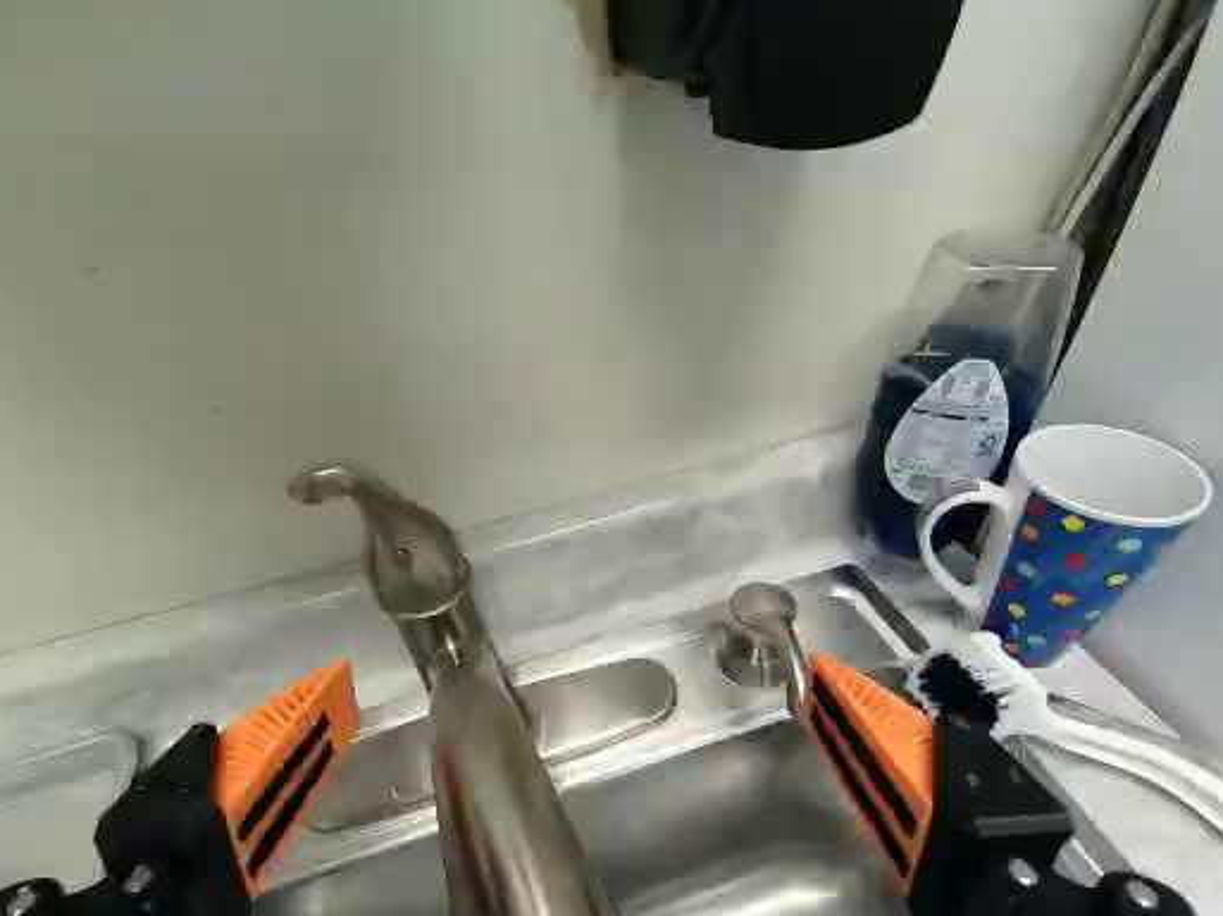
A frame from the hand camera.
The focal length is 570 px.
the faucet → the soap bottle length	36 cm
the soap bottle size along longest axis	22 cm
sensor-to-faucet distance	14 cm
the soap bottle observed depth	36 cm
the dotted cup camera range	31 cm
